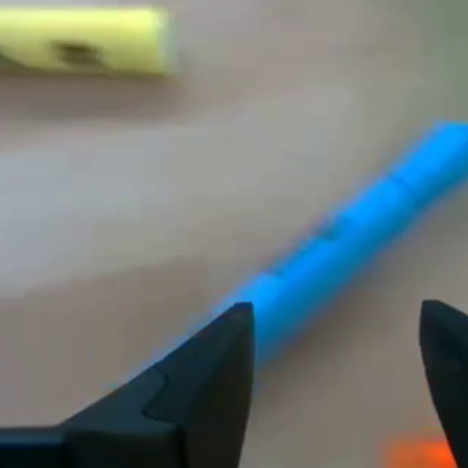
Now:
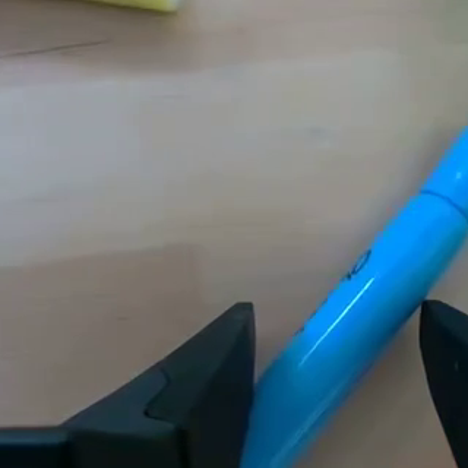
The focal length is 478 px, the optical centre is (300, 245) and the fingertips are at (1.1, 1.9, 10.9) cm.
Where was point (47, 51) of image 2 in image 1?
[67, 116]
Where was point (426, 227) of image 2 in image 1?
[385, 211]
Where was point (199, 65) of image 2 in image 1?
[189, 112]
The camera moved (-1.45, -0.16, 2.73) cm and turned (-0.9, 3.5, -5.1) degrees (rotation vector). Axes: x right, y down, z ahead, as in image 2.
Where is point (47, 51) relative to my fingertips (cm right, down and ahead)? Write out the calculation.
In image 1: (67, 116)
Lens distortion: small
With the camera's turn undone = (67, 116) rotated by (0.9, -3.5, 5.1) degrees = (42, 81)
Shift in y = 81 - 51 = 30 px
Pixels from centre = 81 - 245 = -164 px
Depth = (focal length * move down - pixels from centre * move ahead) / shift = (478 * (-0.16) - (-164) * 2.73) / 30 = (-76.48 - (-447.72)) / 30 = 371.24 / 30 = 12.4 cm
Right of the camera = (x - centre x) * depth / focal length = (47 - 300) * 12.4 / 478 = -6.6 cm
Down from the camera = (y - centre y) * depth / focal length = (51 - 245) * 12.4 / 478 = -5.0 cm
Offset = (right, down, depth) - fingertips = (-6.6, -5.0, 12.4) - (1.1, 1.9, 10.9) = (-7.7, -6.9, 1.5) cm
Between the fingers? no
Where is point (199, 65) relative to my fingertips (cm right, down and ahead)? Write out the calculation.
In image 1: (189, 112)
Lens distortion: small
With the camera's turn undone = (189, 112) rotated by (0.9, -3.5, 5.1) degrees = (170, 91)
Shift in x = 170 - 199 = -29 px
Pixels from centre = 170 - 300 = -130 px
Depth = (focal length * move right - pixels from centre * move ahead) / shift = (478 * (-1.45) - (-130) * 2.73) / (-29) = (-693.1 - (-354.9)) / (-29) = -338.2 / (-29) = 11.7 cm
Right of the camera = (x - centre x) * depth / focal length = (199 - 300) * 11.7 / 478 = -2.5 cm
Down from the camera = (y - centre y) * depth / focal length = (65 - 245) * 11.7 / 478 = -4.4 cm
Offset = (right, down, depth) - fingertips = (-2.5, -4.4, 11.7) - (1.1, 1.9, 10.9) = (-3.6, -6.3, 0.8) cm
Between the fingers? no
